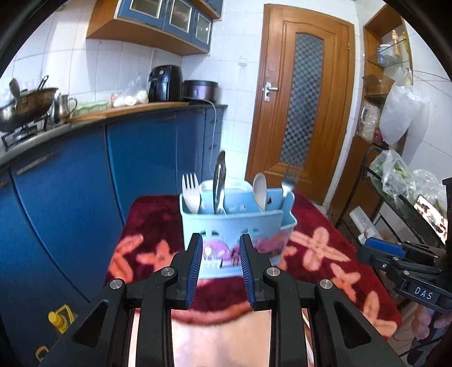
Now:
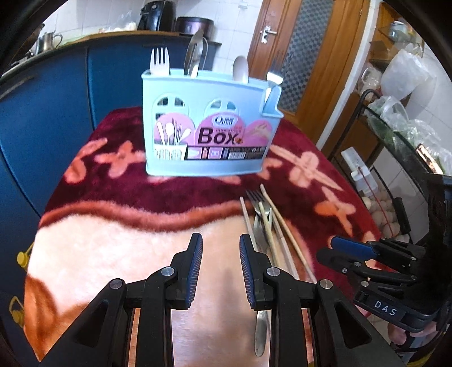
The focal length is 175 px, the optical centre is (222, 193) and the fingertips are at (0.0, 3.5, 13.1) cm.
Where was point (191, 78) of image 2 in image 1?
[224, 217]
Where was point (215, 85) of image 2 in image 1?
[243, 220]
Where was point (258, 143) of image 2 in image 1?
[277, 247]
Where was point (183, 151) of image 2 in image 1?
[218, 263]
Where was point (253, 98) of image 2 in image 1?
[273, 220]
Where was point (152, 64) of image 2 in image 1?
[184, 188]
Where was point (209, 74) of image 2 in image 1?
[233, 194]
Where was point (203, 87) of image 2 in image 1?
[234, 223]
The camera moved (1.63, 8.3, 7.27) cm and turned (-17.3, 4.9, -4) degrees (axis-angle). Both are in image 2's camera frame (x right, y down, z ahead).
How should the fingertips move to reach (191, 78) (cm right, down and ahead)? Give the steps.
Match in image 1: (224, 217)
Lens distortion: too large to triangulate
Estimated depth ~ 15.3 cm
Right of the camera ~ -3.3 cm
Down from the camera ~ -12.0 cm
From the fingertips = (right, down, depth) - fingertips = (-3.3, -12.0, 15.3) - (0.0, 3.5, 13.1) = (-3.3, -15.5, 2.2) cm
Between the fingers? no
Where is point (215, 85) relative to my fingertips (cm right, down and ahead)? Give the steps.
Match in image 1: (243, 220)
Lens distortion: too large to triangulate
Estimated depth ~ 16.3 cm
Right of the camera ~ -0.8 cm
Down from the camera ~ -11.7 cm
From the fingertips = (right, down, depth) - fingertips = (-0.8, -11.7, 16.3) - (0.0, 3.5, 13.1) = (-0.8, -15.2, 3.2) cm
Between the fingers? no
